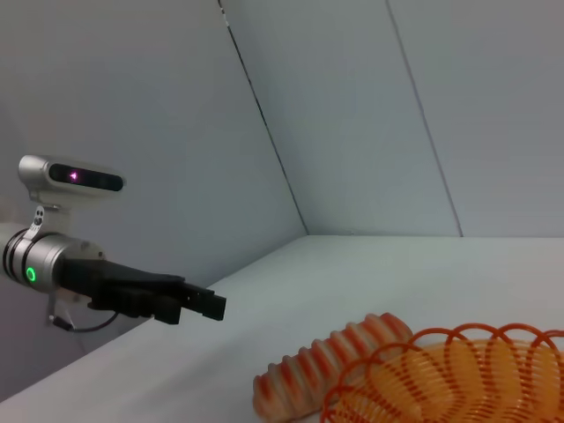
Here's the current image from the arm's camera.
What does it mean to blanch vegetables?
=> Boil briefly, then cool in ice water
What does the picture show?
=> A robot arm with a gripper and a camera reaches over a white table holding a ribbed, reddish-brown loaf-like object and an orange woven basket.
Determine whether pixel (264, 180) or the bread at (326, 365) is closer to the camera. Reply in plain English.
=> The bread at (326, 365) is closest.
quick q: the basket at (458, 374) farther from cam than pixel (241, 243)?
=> no
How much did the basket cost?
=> The photo doesn't show what the basket cost, so I can't tell.
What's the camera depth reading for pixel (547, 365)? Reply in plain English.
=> Depth: 367 millimetres.
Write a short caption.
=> A robot arm hovers near a ribbed loaf and an orange basket on a white table.
